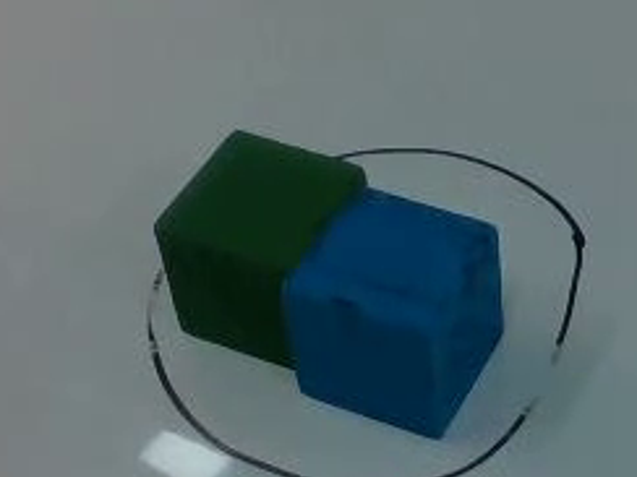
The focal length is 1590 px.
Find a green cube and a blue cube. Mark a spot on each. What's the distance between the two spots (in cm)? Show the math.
Green cube: pixel (254, 209), depth ≈ 48.8 cm
Blue cube: pixel (395, 301), depth ≈ 45.9 cm
Difference in the image plane ≈ 5.4 cm
Depth difference = 48.8 − 45.9 = 2.9 cm
Straight-line distance = √(difference in the image plane² + depth difference²) = √(5.4² + 2.9²) = 6.1 cm
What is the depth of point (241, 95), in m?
0.61
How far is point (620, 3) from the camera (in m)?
0.64
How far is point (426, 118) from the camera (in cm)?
59.4
